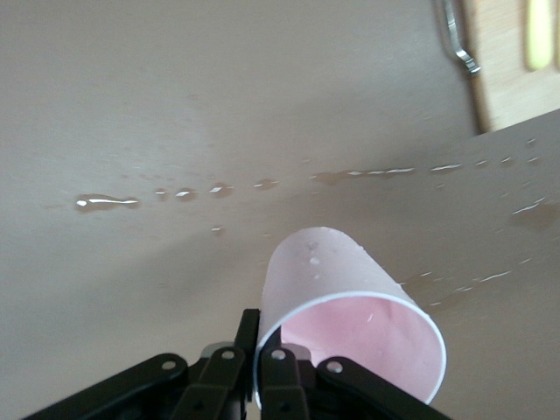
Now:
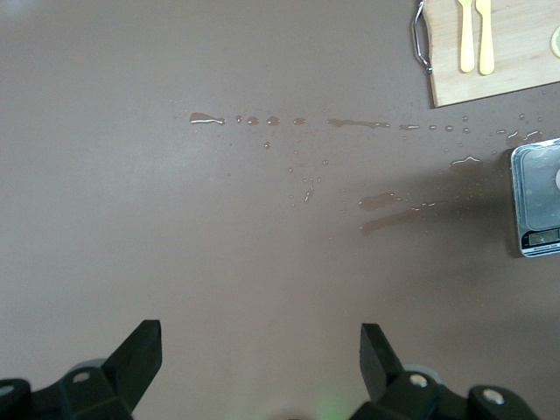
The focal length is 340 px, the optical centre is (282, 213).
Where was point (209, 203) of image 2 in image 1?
[138, 333]
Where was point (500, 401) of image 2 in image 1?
on the gripper
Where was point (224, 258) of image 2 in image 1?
hidden
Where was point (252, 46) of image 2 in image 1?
[161, 66]
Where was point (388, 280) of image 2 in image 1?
hidden
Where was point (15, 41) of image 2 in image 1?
out of view
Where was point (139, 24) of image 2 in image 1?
out of view
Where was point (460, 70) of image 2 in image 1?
[527, 66]
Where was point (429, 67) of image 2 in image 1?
[472, 68]
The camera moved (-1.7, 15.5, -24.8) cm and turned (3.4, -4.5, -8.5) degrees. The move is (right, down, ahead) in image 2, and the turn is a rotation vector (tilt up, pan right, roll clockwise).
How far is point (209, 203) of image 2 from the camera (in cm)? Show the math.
In image 1: (138, 333)
Lens distortion: small
With the camera's turn undone = (138, 333) rotated by (-3.4, 4.5, 8.5) degrees = (149, 331)
Shift in y = 331 - 203 = 128 px
Pixels from centre = 331 - 213 = 118 px
Depth = (focal length × move down - pixels from centre × move ahead) / shift = (340 × 15.5 - 118 × (-24.8)) / 128 = (5270 - (-2926.4)) / 128 = 8196.4 / 128 = 64.0 cm
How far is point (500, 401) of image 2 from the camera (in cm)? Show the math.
In image 1: it moves with the camera, so can't triangulate
Depth ≈ 9.3 cm
